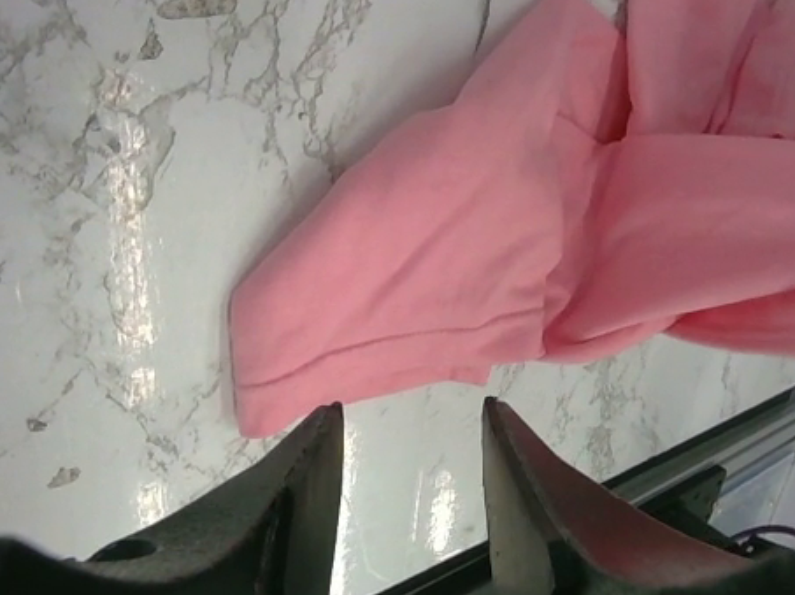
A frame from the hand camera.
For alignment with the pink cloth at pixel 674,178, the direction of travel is right.
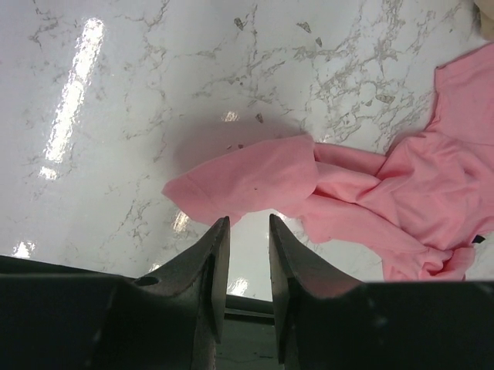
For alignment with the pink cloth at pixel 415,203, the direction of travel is right.
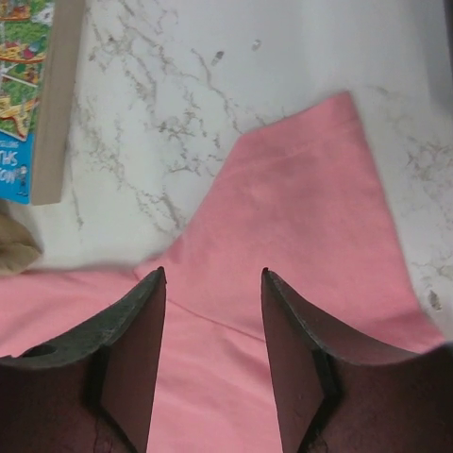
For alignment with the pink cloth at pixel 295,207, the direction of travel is right.
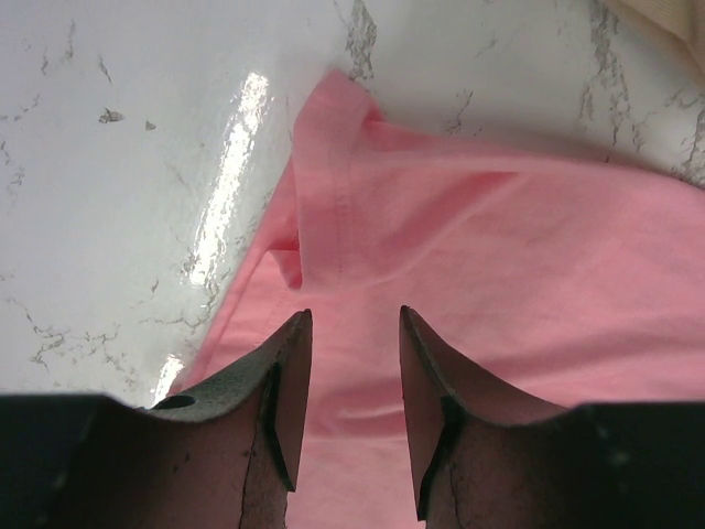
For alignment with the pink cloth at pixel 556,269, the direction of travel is right.
